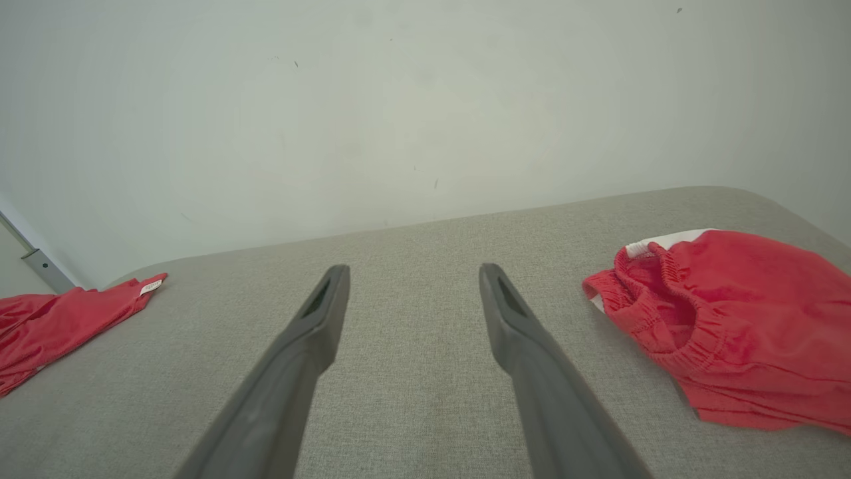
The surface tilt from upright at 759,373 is 27 degrees.
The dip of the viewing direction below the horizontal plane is 33 degrees.
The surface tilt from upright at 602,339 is 90 degrees.
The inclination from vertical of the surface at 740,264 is 70 degrees.
